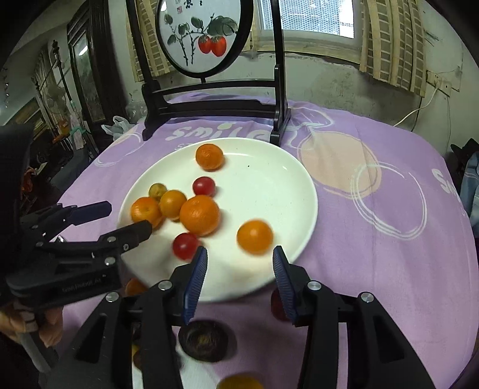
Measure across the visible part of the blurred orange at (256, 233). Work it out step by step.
Actual span ≈ 3.5 cm
Endpoints: (247, 253), (263, 220)
Span in the image = √((263 − 247)² + (253 − 220)²) = 37 px
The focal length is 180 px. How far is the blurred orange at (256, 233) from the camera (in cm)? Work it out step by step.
Distance from the camera = focal length × actual span / span in the image = 180 × 3.5 / 37 = 17.0 cm
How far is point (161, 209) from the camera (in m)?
0.213
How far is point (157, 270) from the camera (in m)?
0.179
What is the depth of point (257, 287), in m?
0.139
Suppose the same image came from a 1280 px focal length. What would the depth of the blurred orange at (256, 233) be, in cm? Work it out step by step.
Distance from the camera = focal length × actual span / span in the image = 1280 × 3.5 / 37 = 121.1 cm
